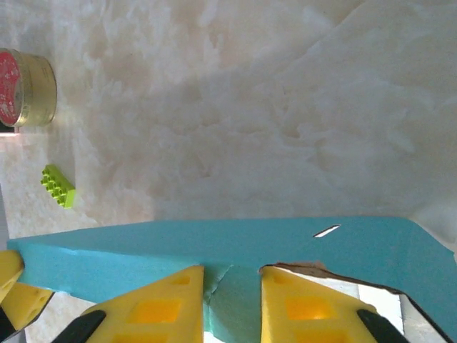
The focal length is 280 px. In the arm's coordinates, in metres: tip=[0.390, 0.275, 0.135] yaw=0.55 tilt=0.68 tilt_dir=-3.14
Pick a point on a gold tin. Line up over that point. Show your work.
Gold tin: pixel (27, 80)
Going straight down, the gripper lands at: (230, 280)
Gap right in the picture ≈ -0.351 m
Gap up in the picture ≈ 0.122 m
Picture right, in the arm's axes = (cos(yaw), sin(yaw)) = (cos(0.55), sin(0.55)) = (0.853, 0.523)
Picture up, in the arm's axes = (-sin(yaw), cos(yaw)) = (-0.523, 0.853)
Move = gap right × picture right + gap up × picture up = -0.351 × (0.853, 0.523) + 0.122 × (-0.523, 0.853) = (-0.363, -0.080) m
New position = tip + move = (0.390, 0.275) + (-0.363, -0.080) = (0.027, 0.195) m
Distance to move = √((-0.363)² + (-0.080)²) = 0.372 m
Lined up already (within 0.02 m)? 0.372 ≥ 0.02, so no
